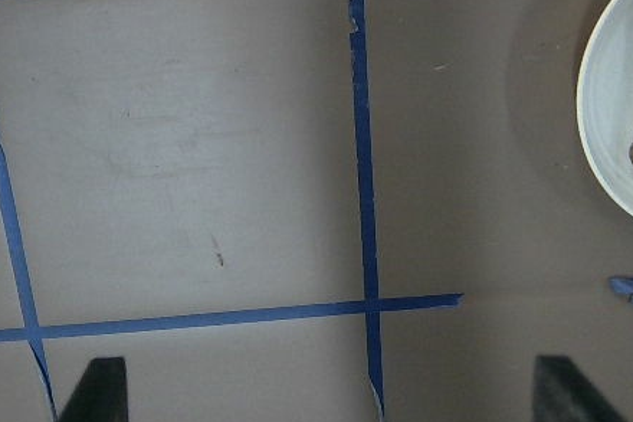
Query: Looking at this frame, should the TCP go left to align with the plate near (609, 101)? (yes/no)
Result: No.
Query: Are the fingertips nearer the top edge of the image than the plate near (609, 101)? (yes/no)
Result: No.
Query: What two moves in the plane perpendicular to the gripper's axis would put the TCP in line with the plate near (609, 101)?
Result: It's 0.20 metres to the right and 0.05 metres up.
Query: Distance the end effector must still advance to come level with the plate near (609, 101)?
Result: Roughly 0.27 metres ahead of the tips.
